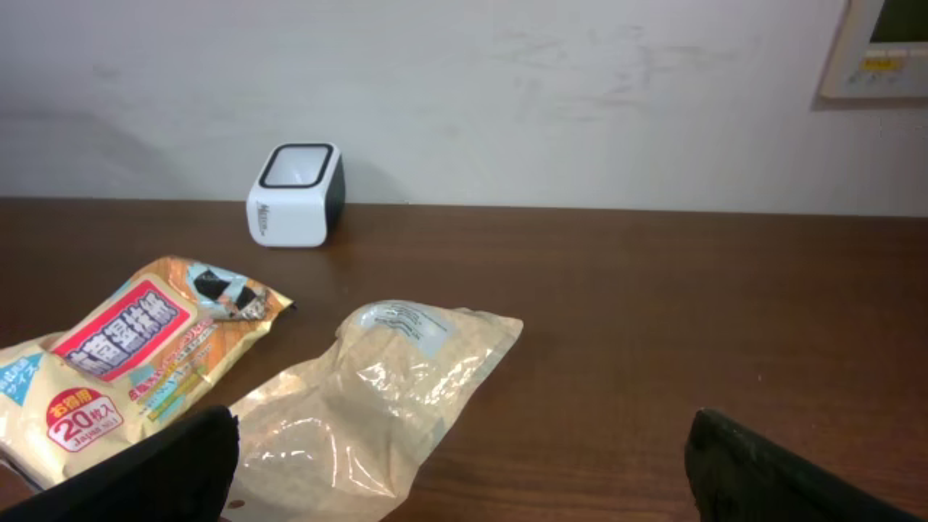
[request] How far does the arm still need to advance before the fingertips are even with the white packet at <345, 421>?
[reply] I'd say 13.1 centimetres.
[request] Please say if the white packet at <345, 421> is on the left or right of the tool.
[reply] Confirmed: left.
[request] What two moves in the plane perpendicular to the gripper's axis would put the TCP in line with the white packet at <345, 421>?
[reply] It's 6.5 centimetres to the left and 12.2 centimetres down.
